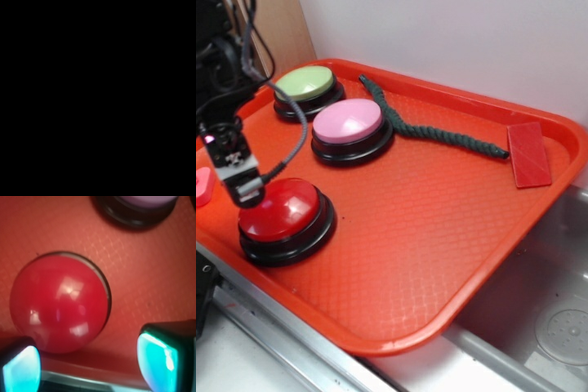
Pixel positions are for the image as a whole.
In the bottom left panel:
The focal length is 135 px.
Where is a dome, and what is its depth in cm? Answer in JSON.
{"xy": [59, 312], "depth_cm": 9.1}
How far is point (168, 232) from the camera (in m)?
0.132
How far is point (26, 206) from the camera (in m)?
0.120
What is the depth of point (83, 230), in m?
0.125
